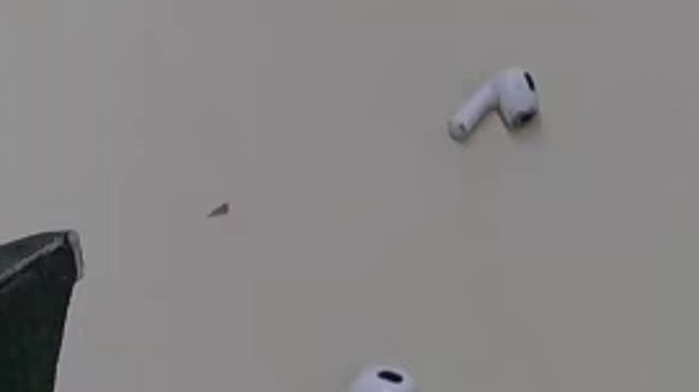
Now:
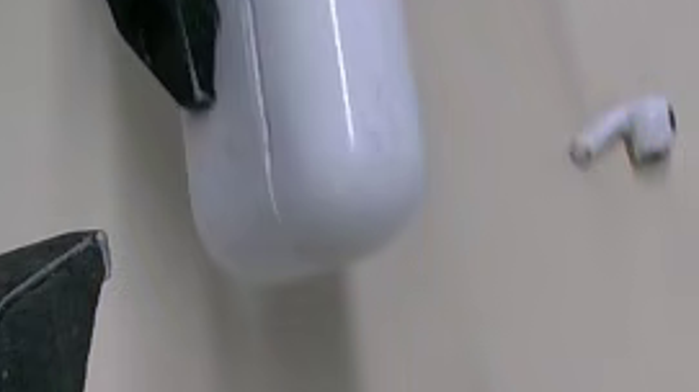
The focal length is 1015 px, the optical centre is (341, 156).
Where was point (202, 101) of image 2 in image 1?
moved
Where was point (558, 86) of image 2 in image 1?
[425, 80]
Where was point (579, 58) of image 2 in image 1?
[440, 53]
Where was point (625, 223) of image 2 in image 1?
[507, 179]
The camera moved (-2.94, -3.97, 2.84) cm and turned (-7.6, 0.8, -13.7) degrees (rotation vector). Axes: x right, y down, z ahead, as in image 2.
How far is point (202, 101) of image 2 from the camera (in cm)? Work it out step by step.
Same point in image 1: it moved, so can't triangulate
Estimated depth ≈ 14.6 cm
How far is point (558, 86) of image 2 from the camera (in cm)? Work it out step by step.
Same point in image 1: (425, 80)
Lens distortion: small
Without the rotation = (425, 80) rotated by (7.6, -0.8, 13.7) degrees = (444, -35)
Shift in y = -35 - 86 = -121 px
Pixels from centre = -35 - 156 = -191 px
Depth = (focal length * move down - pixels from centre * move ahead) / shift = (1015 * (-3.97) - (-191) * 2.84) / (-121) = (-4029.55 - (-542.44)) / (-121) = -3487.11 / (-121) = 28.8 cm
